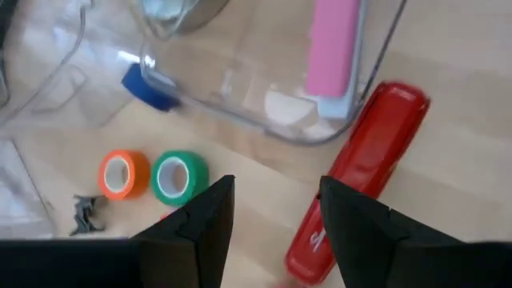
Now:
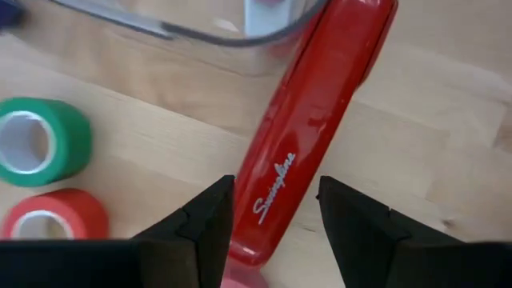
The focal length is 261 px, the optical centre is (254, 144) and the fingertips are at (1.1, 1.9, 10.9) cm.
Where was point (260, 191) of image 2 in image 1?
[316, 227]
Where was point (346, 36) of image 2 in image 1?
[389, 116]
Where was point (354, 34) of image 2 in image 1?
[395, 118]
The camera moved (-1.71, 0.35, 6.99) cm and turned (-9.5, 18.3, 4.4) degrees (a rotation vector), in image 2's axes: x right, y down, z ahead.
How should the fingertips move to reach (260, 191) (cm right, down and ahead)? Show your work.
In image 1: (316, 227)
Lens distortion: small
With the camera's turn undone = (316, 227) rotated by (9.5, -18.3, -4.4) degrees = (235, 178)
Parallax in x = 235 − 260 = -25 px
Pixels from centre = 235 − 254 = -19 px
Depth = (focal length × move right − pixels from centre × move ahead) ÷ parallax = (261 × (-1.71) − (-19) × 6.99) ÷ (-25) = (-446.31 − (-132.81)) ÷ (-25) = -313.5 ÷ (-25) = 12.5 cm
Right of the camera = (x − centre x) × depth ÷ focal length = (260 − 254) × 12.5 ÷ 261 = 0.3 cm
Down from the camera = (y − centre y) × depth ÷ focal length = (191 − 144) × 12.5 ÷ 261 = 2.3 cm
Offset = (right, down, depth) − fingertips = (0.3, 2.3, 12.5) − (1.1, 1.9, 10.9) = (-0.8, 0.4, 1.6) cm
Between the fingers? maybe
